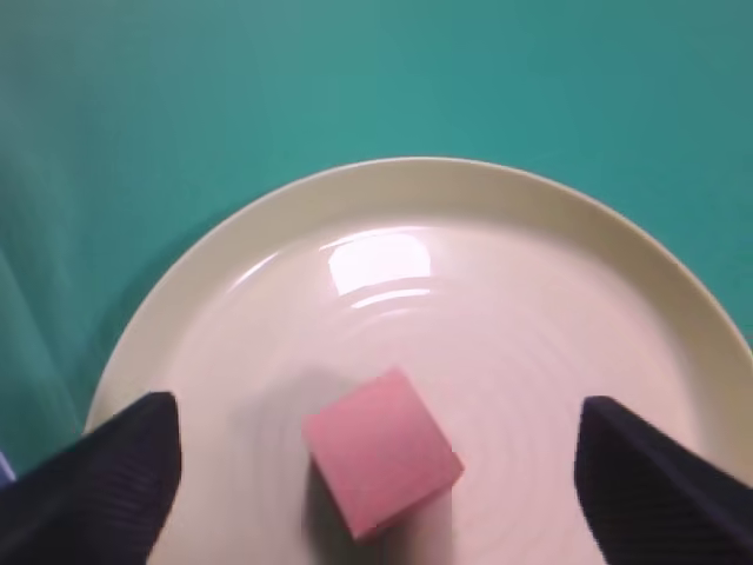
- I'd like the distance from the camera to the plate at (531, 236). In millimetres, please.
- About 205 millimetres
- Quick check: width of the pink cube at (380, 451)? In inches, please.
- About 1.2 inches
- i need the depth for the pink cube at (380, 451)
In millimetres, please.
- About 139 millimetres
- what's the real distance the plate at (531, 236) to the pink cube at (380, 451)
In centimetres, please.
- About 10.1 centimetres
